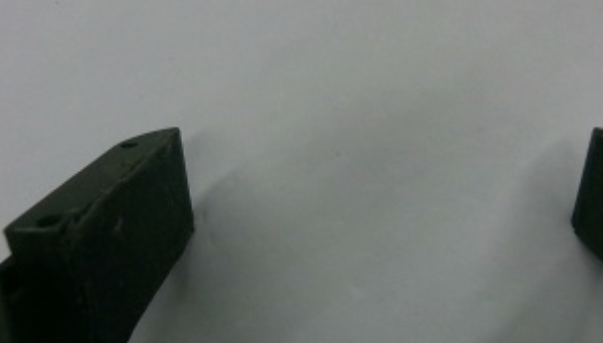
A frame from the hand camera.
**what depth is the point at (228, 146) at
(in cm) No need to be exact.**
11

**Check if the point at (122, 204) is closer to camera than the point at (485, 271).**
Yes

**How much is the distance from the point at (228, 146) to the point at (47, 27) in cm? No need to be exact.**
7

